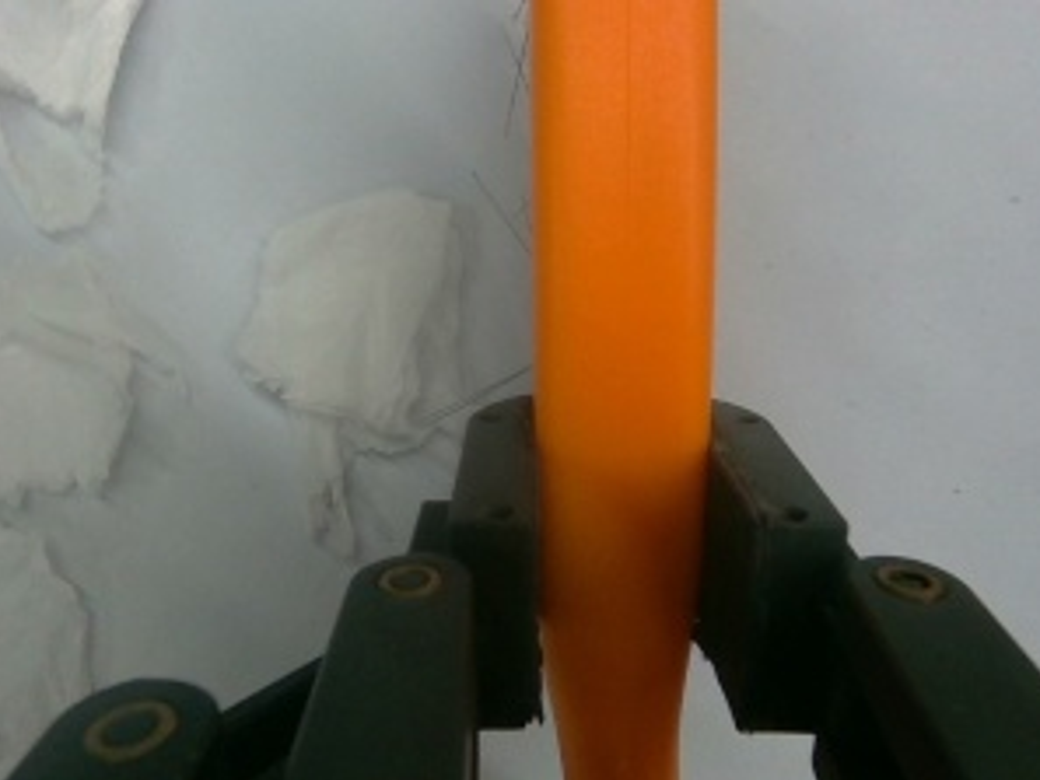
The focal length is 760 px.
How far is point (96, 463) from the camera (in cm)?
15.7
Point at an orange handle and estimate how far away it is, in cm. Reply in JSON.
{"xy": [625, 351], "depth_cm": 8.7}
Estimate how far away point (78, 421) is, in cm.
15.7
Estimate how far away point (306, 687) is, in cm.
7.0
